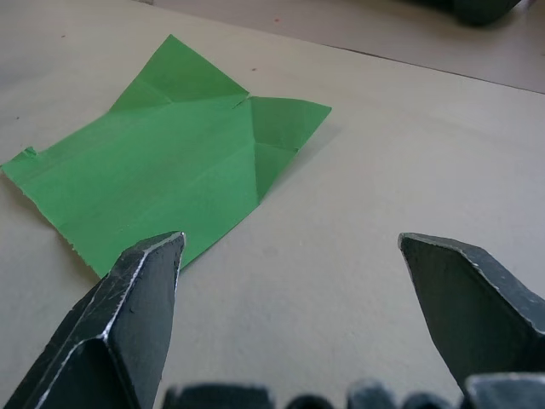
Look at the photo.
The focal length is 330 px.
Which is more close to camera, the point at column 485, row 306 or the point at column 123, row 238? Answer: point at column 485, row 306
How far apart, point to point, are the point at column 440, row 340 and the point at column 50, row 143 in centimetres? Number only. Answer: 23.8
what is distance of the point at column 50, row 143 to the camera
Report lengths in centimetres. Number only. Answer: 21.2
What depth does the camera see the point at column 341, row 176 at in centimetres? Number only. Answer: 18.4
Please report the distance between the lens and the point at column 440, row 340. Report lengths in centimetres. Number only. Answer: 8.2
What depth does the camera see the point at column 500, row 298 at in centimetres? Number only. Answer: 6.3
I'd like the distance from the camera to the point at column 250, row 278. Report lengths in centimetres. Number only. Answer: 14.8
